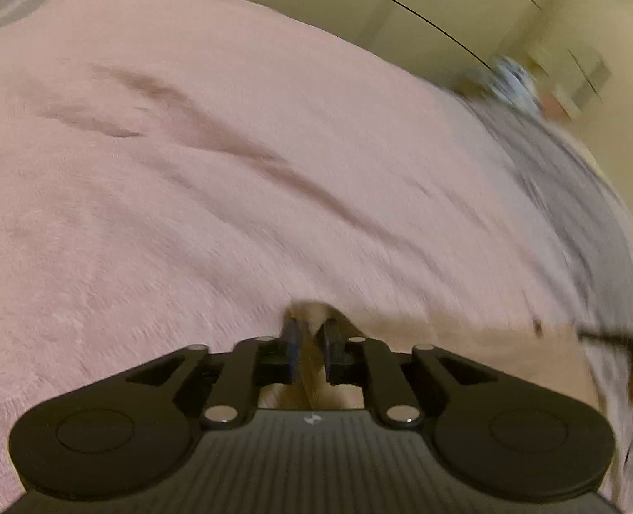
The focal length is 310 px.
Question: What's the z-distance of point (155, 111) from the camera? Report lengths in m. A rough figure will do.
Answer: 0.19 meters

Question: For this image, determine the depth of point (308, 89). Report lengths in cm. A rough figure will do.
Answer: 32 centimeters

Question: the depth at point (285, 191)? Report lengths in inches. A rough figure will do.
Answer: 8 inches

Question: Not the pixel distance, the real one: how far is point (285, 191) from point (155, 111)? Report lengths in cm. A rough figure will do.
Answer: 12 centimeters

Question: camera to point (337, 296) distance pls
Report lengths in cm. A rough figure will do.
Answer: 18 centimeters

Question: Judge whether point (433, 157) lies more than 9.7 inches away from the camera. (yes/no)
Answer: yes

